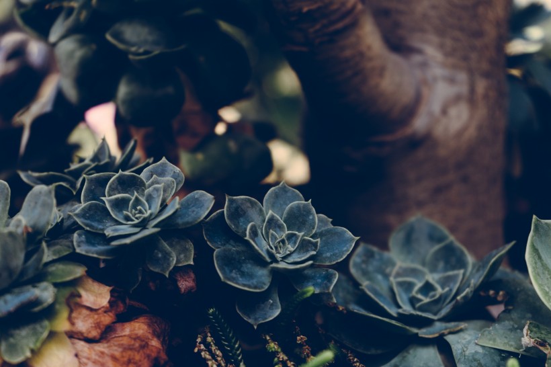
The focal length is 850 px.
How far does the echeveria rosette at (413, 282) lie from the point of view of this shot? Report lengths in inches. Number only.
22.3
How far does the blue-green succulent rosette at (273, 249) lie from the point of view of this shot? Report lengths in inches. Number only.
20.1
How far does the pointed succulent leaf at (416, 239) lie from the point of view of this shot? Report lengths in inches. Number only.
24.1
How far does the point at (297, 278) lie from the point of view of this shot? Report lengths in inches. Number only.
20.4
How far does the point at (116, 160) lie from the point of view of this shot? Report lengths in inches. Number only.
22.8
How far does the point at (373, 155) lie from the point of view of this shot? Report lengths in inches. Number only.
28.0
